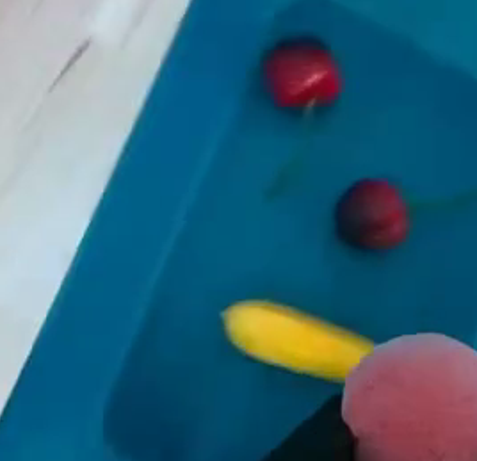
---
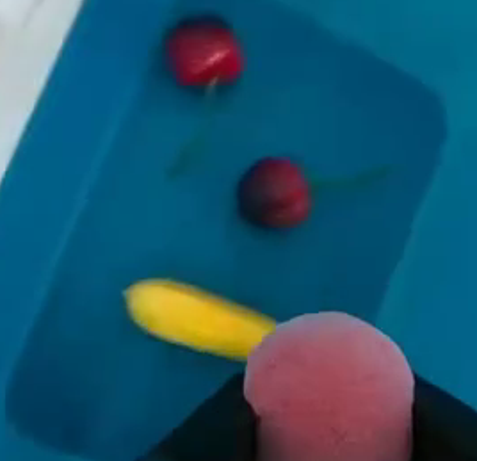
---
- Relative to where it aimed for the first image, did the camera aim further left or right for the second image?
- right
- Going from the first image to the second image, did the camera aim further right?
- yes
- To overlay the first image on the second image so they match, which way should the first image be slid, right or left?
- left
